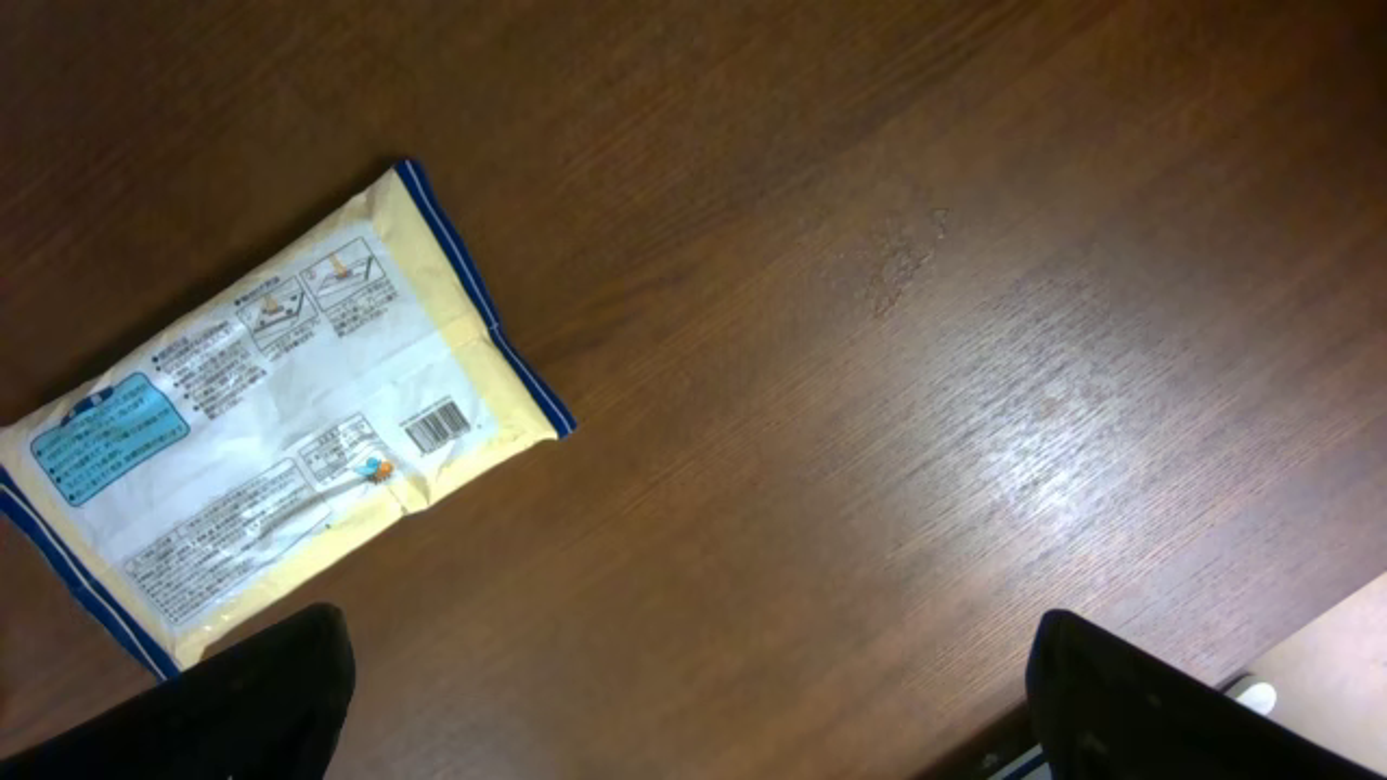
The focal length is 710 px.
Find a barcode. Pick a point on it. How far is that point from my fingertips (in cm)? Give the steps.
Where the fingertips would meet: pixel (685, 646), depth ≈ 9.5 cm
Barcode: pixel (441, 425), depth ≈ 31.0 cm
Ahead = object depth - fingertip depth = 31.0 - 9.5 = 21.5 cm
Right of the fingertips ≈ -10.8 cm
Down from the fingertips ≈ -1.8 cm
Straight-line distance = √(ahead² + right² + down²) = √(21.5² + (-10.8)² + (-1.8)²) = 24.1 cm
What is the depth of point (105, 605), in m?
0.309
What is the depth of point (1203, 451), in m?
0.375
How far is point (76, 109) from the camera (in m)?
0.299
